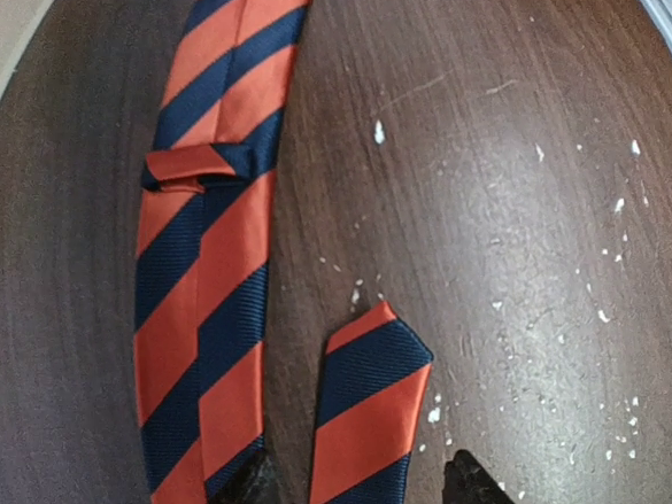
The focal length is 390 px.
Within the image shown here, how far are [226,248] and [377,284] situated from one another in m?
0.053

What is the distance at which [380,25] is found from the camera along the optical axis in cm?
15.1

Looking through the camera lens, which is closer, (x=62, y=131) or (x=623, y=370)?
(x=623, y=370)

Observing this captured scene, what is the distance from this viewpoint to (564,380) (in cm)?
11.9

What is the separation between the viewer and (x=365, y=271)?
13.2 cm

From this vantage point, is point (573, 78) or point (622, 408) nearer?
point (622, 408)

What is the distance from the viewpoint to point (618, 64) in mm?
141

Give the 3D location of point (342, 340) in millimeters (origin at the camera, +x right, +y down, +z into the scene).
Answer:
(2, 29, 123)

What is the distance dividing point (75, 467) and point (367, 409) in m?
0.134

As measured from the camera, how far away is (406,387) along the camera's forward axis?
0.115 m

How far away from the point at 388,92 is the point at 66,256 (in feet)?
0.504

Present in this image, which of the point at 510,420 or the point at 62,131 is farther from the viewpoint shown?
the point at 62,131

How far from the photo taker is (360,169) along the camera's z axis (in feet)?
0.456

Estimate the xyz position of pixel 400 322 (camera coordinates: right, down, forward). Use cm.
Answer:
(2.0, 2.2, 11.8)

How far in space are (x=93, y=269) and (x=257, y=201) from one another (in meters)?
0.079

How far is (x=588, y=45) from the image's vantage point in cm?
14.4

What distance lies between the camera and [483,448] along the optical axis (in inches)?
4.64

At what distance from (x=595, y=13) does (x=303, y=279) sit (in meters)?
0.203

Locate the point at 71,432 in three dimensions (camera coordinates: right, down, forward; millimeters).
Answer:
(-117, 76, 129)

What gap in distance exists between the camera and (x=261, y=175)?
131 mm

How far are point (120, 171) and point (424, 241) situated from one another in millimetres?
129
